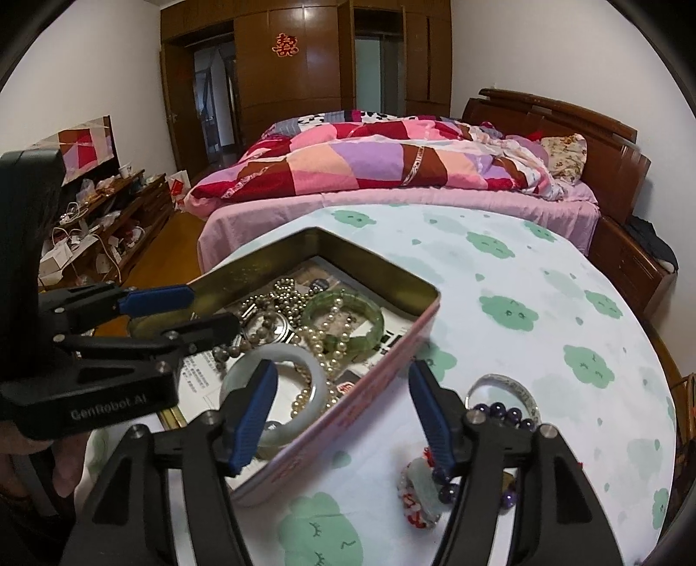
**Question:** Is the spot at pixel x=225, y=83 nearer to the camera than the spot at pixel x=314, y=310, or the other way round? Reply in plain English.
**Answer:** The spot at pixel x=314, y=310, I think.

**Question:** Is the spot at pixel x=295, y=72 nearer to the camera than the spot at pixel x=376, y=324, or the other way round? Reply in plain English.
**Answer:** The spot at pixel x=376, y=324, I think.

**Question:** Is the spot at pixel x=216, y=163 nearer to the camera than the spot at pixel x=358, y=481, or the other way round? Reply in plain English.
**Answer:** The spot at pixel x=358, y=481, I think.

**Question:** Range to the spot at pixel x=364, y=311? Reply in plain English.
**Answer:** 22.3 cm from the camera.

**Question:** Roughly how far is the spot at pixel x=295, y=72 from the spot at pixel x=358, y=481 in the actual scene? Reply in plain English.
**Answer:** Somewhere around 337.6 cm.

